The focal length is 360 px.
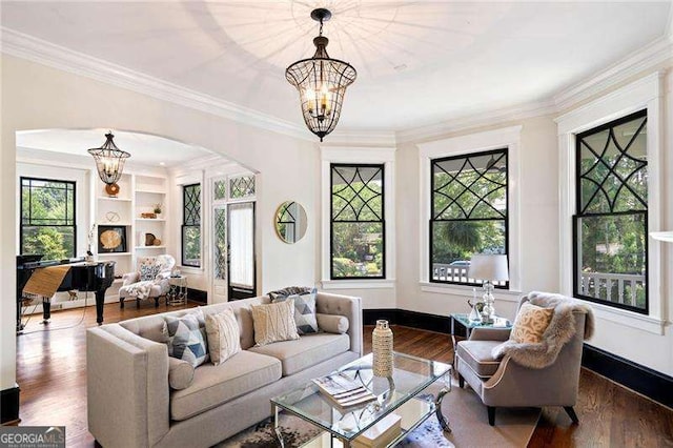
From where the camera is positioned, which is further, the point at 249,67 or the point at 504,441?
the point at 249,67

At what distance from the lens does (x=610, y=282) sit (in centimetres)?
363

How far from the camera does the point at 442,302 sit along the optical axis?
5137mm

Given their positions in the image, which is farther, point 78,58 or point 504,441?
point 78,58

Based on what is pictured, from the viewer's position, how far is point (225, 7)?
2.41 m

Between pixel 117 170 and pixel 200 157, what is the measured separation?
227cm

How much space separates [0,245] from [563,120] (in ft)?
17.7

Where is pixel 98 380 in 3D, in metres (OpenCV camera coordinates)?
(-1.55, 1.01, 2.36)

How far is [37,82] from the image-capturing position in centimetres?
290

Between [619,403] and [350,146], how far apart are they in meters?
4.22

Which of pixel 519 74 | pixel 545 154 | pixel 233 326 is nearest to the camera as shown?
pixel 233 326

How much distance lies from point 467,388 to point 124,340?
9.32 ft

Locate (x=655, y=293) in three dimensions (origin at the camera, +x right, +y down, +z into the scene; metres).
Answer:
(2.68, 0.59, 3.05)

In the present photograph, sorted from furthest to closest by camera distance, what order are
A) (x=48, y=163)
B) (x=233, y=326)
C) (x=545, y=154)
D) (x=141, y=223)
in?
(x=141, y=223) → (x=48, y=163) → (x=545, y=154) → (x=233, y=326)

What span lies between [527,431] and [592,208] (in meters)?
2.48

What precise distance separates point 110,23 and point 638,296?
491 cm

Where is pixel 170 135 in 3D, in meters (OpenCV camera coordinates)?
(-1.72, -0.92, 3.77)

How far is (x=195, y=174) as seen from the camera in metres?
7.59

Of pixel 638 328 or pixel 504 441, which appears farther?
pixel 638 328

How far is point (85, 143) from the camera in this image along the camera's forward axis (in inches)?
235

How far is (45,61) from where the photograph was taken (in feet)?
9.65

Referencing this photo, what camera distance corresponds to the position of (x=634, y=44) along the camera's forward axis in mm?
2988

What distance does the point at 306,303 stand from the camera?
11.9 ft
